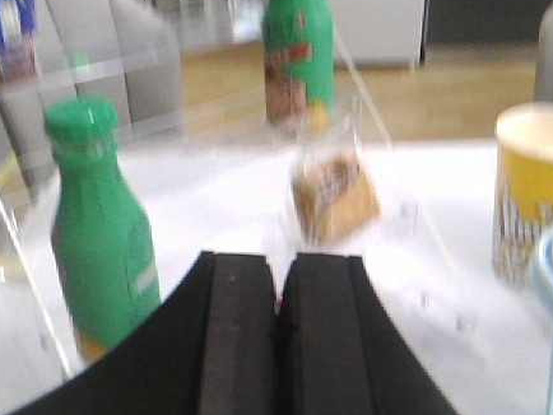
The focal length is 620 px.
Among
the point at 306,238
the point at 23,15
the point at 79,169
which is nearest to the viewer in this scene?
the point at 79,169

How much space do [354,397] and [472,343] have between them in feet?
1.928

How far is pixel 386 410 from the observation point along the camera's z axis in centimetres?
7.7

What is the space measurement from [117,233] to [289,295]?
324 millimetres

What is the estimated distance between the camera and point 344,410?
0.249 feet

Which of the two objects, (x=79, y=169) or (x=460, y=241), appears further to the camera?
(x=460, y=241)

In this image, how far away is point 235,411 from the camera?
78 mm

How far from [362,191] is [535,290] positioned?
191 mm

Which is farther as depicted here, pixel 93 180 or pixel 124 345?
pixel 93 180

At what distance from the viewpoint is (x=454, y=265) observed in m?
0.725

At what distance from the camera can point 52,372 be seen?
0.617 m

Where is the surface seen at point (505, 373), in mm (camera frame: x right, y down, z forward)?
(211, 152, 592)

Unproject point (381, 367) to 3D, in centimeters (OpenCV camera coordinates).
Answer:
(1.4, 2.1, 8.4)

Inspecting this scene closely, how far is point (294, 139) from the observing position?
23.16 inches

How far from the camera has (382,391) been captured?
80mm

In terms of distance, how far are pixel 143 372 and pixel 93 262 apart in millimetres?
346

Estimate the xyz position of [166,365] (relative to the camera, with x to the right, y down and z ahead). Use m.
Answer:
(-0.014, 0.020, 0.082)

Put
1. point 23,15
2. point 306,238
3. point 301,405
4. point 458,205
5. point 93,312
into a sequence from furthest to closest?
point 458,205 → point 306,238 → point 23,15 → point 93,312 → point 301,405

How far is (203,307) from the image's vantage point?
0.317ft

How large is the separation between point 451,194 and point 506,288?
0.642ft

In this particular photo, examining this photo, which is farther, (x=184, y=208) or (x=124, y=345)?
(x=184, y=208)

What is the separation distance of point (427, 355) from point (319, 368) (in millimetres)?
563

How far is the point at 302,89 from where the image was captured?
1.816 feet
